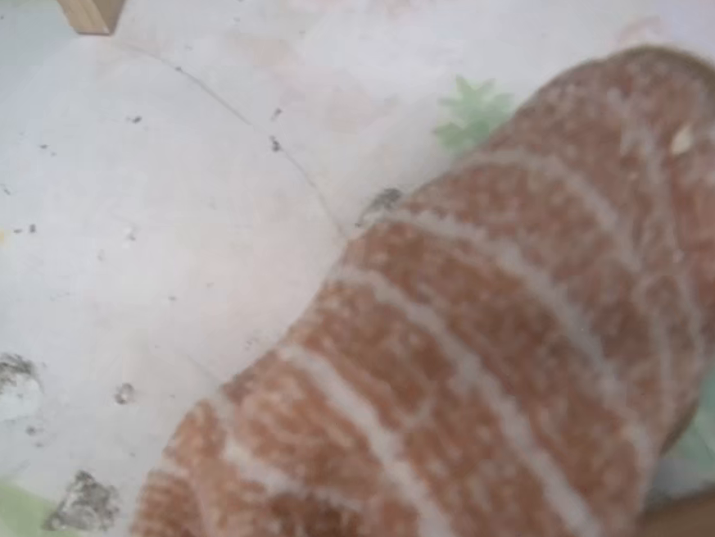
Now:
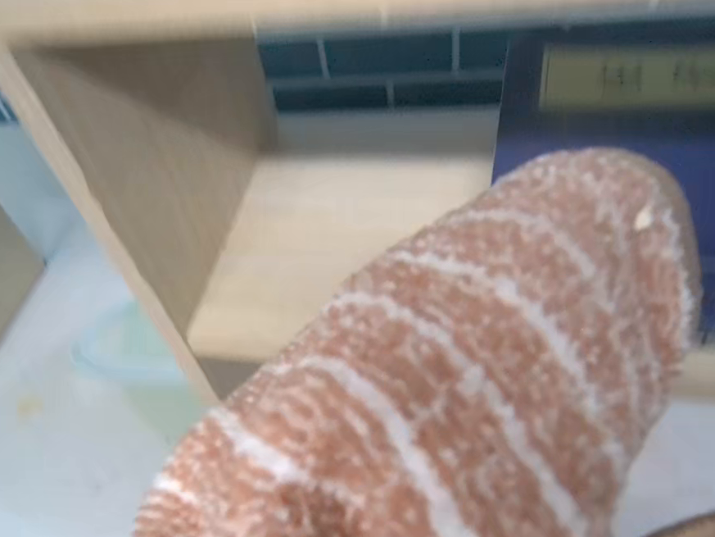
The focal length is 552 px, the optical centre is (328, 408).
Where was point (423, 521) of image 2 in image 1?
moved
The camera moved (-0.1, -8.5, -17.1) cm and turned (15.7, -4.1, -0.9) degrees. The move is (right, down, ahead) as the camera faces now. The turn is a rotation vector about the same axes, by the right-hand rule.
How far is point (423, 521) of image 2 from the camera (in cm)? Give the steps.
Same point in image 1: it moved, so can't triangulate
Depth by eye: about 7.3 cm
